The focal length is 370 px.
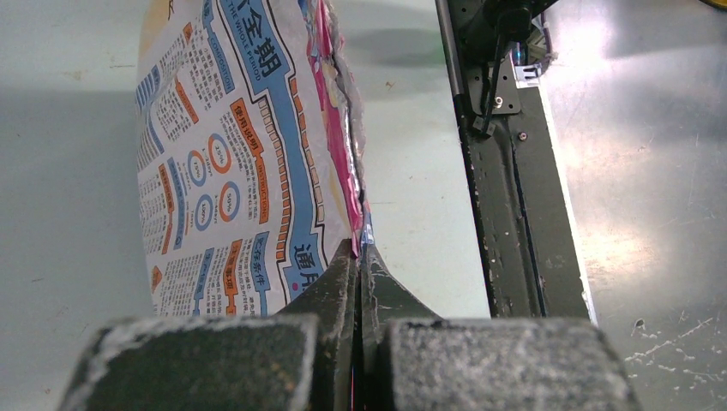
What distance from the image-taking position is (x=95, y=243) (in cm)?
37.1

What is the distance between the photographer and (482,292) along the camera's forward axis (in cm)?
43.1

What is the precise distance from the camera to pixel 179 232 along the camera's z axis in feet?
0.85

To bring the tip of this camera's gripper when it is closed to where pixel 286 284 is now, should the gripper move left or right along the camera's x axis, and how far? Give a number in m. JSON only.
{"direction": "left", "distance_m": 0.035}

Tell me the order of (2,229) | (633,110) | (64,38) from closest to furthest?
(2,229)
(64,38)
(633,110)

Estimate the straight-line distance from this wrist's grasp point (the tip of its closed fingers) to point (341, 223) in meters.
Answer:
0.01

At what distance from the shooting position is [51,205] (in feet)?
1.22

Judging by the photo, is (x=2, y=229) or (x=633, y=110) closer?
(x=2, y=229)

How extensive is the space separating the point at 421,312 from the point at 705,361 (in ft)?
1.92

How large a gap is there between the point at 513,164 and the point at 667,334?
0.29 m

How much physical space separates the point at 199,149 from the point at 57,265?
25.6 centimetres

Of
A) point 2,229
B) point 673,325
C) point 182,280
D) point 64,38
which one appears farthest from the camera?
point 673,325

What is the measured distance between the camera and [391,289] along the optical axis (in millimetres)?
95

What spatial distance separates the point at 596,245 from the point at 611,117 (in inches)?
7.30

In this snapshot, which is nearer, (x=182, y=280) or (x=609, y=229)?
(x=182, y=280)

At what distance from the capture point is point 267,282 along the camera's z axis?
18.4cm

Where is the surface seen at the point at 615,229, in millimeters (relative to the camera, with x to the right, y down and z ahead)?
(324, 29, 474)

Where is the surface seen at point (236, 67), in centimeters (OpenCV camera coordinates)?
(-7.0, -7.5, 19.7)

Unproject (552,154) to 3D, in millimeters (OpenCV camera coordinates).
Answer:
(243, -68, 477)

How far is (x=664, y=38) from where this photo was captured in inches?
21.82

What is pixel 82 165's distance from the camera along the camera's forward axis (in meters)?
0.38

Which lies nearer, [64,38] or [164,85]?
[164,85]

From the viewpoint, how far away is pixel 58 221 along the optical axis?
37.0cm

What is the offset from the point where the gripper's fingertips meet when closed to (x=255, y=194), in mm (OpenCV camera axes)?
(-58, -24, 51)

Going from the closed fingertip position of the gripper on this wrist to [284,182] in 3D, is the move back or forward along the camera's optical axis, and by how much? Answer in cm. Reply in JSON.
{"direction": "forward", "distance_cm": 3.4}

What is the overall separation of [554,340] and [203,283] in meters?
0.23

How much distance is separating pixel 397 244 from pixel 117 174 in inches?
12.29
